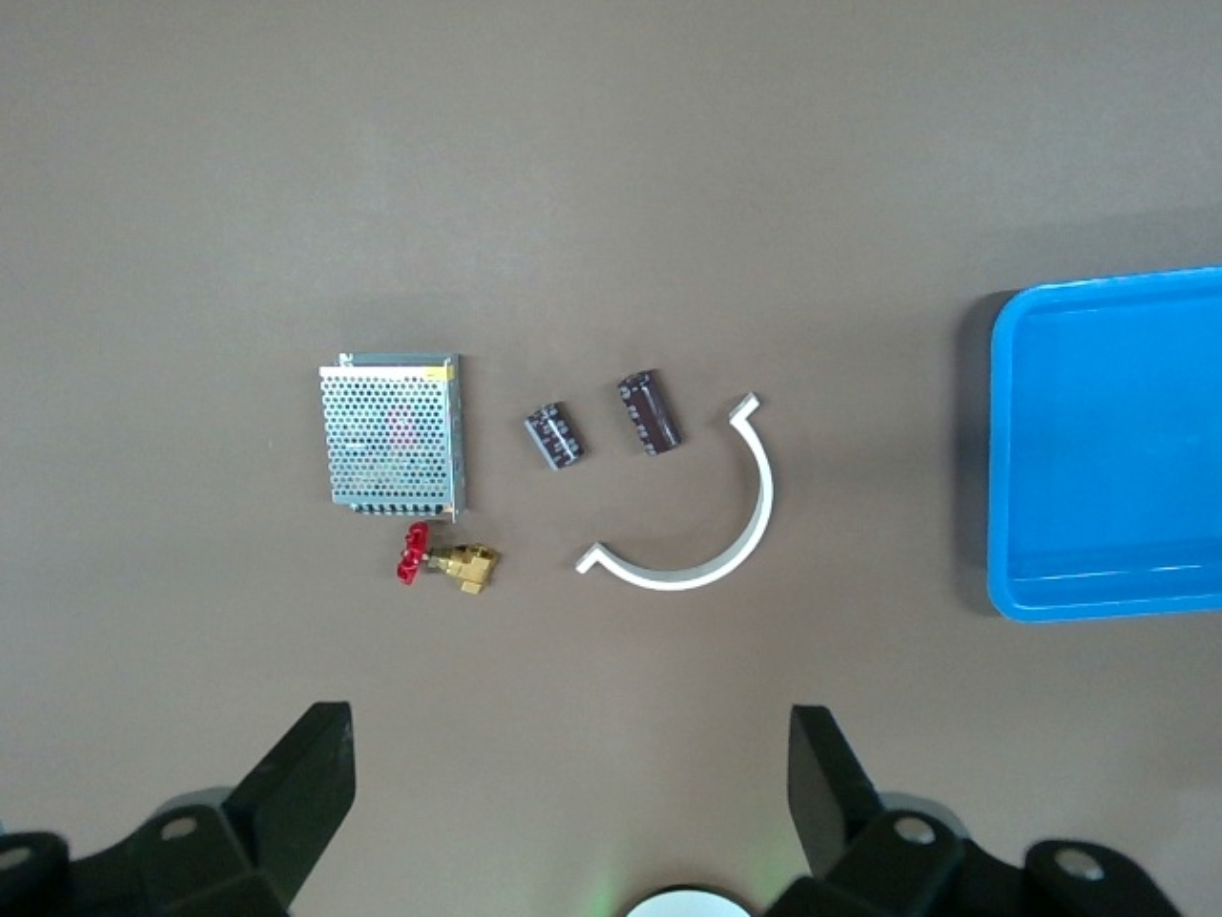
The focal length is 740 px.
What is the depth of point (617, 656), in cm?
64.6
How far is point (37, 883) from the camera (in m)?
0.09
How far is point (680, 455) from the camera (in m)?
0.60
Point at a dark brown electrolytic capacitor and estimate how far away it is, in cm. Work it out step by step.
Location: (642, 400)
Opposite edges: (634, 373), (664, 452)
Apparent size = √((664 − 634)² + (452 − 373)²) = 85 px
Actual size ≈ 6.5 cm
Depth = focal length × actual size ÷ apparent size = 740 × 6.5 ÷ 85 = 56.6 cm
